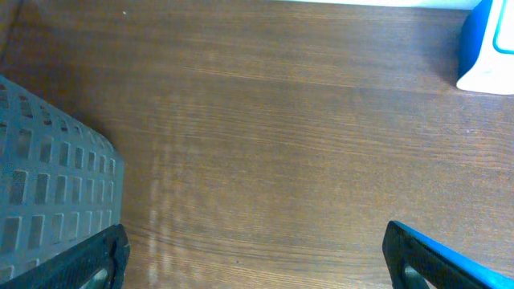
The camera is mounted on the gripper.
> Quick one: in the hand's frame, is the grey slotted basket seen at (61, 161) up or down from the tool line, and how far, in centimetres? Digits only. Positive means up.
-5.7
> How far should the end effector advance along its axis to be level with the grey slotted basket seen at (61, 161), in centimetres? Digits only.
15.4
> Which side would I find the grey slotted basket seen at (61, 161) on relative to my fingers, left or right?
left
